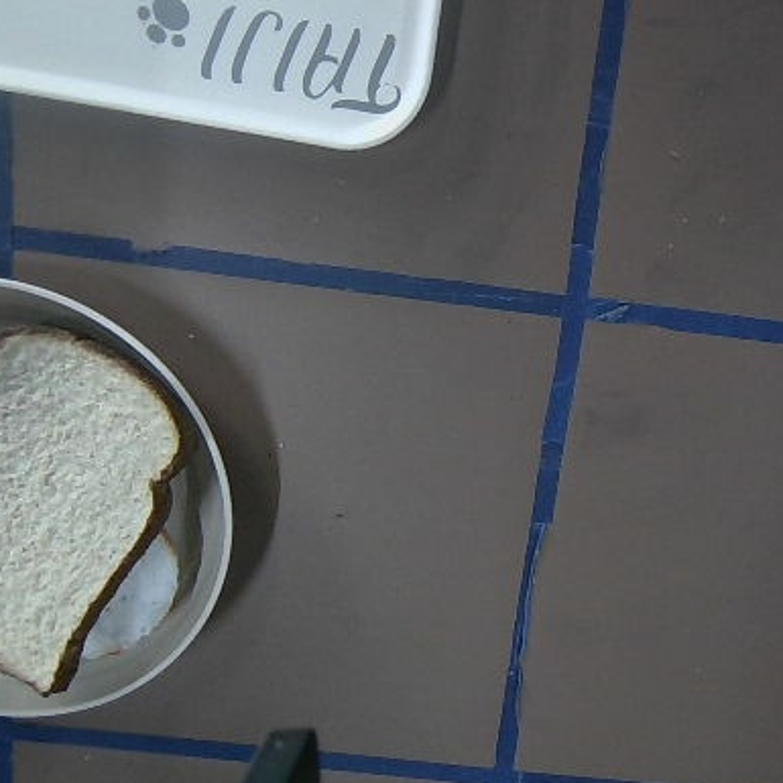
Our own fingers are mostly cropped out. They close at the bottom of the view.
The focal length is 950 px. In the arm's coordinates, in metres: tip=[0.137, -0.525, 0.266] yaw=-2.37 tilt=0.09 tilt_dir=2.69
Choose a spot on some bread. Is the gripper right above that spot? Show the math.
Bread: at (23, 501)
Going straight down, the gripper lands at: (539, 417)
Gap right in the picture ≈ -0.220 m
Gap up in the picture ≈ -0.024 m
Picture right, in the arm's axes = (cos(yaw), sin(yaw)) = (cos(-2.37), sin(-2.37)) = (-0.717, -0.697)
Picture up, in the arm's axes = (-sin(yaw), cos(yaw)) = (0.697, -0.717)
Move = gap right · picture right + gap up · picture up = -0.220 · (-0.717, -0.697) + (-0.024) · (0.697, -0.717) = (0.141, 0.171) m
Target = tip + move = (0.137, -0.525) + (0.141, 0.171) = (0.278, -0.354) m
Distance to move = √(0.141² + 0.171²) = 0.222 m
Lined up (within 0.02 m)? 0.222 ≥ 0.02, so no
